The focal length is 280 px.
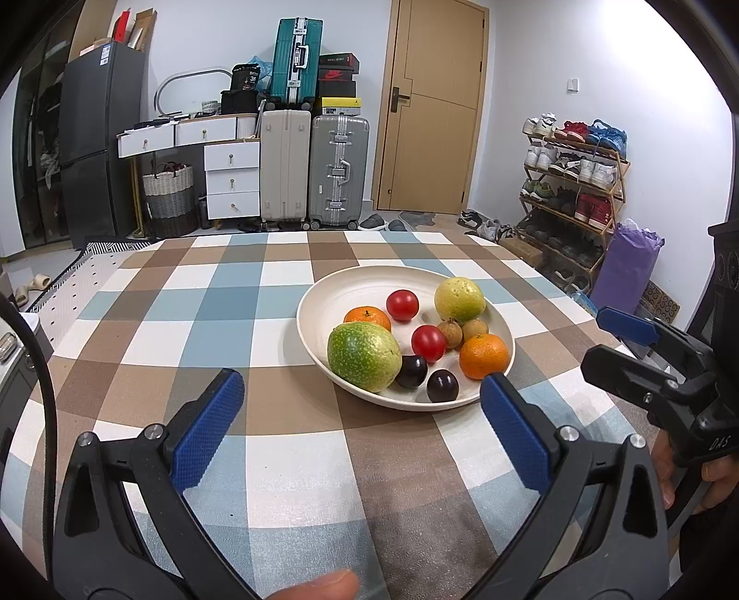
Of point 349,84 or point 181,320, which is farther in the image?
point 349,84

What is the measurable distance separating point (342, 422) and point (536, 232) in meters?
1.92

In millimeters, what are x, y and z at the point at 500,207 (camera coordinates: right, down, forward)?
(1322, -790, 2406)

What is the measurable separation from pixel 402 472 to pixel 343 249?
341 millimetres

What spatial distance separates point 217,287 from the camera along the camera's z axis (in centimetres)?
31.6

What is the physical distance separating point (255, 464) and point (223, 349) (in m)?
0.12

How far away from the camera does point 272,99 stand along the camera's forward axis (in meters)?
1.47

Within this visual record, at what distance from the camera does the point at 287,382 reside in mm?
210

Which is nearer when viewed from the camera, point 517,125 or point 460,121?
point 517,125

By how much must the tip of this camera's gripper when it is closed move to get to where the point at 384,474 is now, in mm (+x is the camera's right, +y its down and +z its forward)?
(14, 80, 20)

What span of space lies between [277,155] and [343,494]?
6.003ft

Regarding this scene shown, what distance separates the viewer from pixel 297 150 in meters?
1.62

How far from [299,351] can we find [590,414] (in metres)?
0.28

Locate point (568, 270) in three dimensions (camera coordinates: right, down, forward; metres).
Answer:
(1.248, -0.121, 1.388)

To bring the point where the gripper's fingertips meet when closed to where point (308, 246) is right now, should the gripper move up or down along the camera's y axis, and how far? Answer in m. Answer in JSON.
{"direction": "up", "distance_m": 0.103}

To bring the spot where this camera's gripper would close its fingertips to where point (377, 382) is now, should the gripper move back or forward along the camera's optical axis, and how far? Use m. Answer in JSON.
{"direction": "forward", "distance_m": 0.051}

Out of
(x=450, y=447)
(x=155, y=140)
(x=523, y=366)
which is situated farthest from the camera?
(x=155, y=140)

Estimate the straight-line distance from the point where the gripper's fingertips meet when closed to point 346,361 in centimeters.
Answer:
5.5

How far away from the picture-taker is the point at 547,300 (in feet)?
1.17

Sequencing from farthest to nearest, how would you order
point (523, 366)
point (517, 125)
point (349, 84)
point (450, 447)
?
1. point (517, 125)
2. point (349, 84)
3. point (523, 366)
4. point (450, 447)

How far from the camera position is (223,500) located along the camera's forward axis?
0.390 feet

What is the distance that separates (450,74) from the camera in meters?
2.04

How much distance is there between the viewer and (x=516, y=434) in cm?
7.5

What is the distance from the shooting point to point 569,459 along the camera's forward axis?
0.05 metres

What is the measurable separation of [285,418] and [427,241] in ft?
1.34

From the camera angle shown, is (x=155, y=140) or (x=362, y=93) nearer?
(x=155, y=140)

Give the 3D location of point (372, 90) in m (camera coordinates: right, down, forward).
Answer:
(0.092, -1.713, 2.001)
